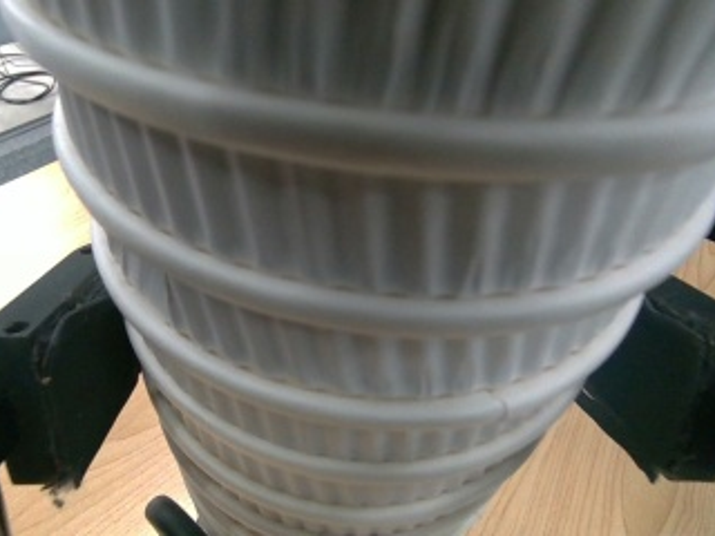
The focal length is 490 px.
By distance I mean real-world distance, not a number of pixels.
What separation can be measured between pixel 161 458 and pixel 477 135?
0.261 m

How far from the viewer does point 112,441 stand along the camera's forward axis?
9.68 inches

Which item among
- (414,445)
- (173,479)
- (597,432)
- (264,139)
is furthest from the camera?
(597,432)

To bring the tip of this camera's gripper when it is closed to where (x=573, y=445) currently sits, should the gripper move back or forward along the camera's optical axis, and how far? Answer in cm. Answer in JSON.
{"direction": "forward", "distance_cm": 16.4}

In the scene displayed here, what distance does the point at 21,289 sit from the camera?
31.1cm

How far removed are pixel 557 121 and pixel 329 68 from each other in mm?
16

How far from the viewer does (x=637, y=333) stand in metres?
0.079

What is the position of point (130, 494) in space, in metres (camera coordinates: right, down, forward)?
(-0.112, 0.112, 0.229)

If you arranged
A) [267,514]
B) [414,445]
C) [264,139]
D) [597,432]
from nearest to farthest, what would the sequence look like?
1. [264,139]
2. [414,445]
3. [267,514]
4. [597,432]

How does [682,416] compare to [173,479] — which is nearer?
[682,416]

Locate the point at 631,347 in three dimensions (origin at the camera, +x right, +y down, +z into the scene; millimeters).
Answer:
(43, 13, 80)

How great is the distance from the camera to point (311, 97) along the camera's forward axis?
3.2 cm

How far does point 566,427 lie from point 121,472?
24.2 cm

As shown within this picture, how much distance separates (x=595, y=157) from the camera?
1.36 inches

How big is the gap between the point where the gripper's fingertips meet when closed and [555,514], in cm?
20.6

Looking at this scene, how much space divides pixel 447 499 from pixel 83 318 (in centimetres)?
6.0

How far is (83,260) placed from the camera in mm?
79

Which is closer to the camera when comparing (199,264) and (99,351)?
(199,264)

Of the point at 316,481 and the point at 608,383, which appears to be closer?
the point at 316,481

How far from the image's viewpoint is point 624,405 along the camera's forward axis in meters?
0.084

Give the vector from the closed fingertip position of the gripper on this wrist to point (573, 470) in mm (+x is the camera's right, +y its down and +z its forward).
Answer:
(113, 105, 154)

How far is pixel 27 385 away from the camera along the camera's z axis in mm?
63

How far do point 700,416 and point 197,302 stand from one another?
73mm

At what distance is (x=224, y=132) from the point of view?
0.108 ft

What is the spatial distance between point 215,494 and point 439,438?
43 mm

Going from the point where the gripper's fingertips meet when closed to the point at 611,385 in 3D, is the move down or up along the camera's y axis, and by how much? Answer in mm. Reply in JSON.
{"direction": "down", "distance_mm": 18}

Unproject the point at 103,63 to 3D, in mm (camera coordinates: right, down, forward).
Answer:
(-18, -15, 33)
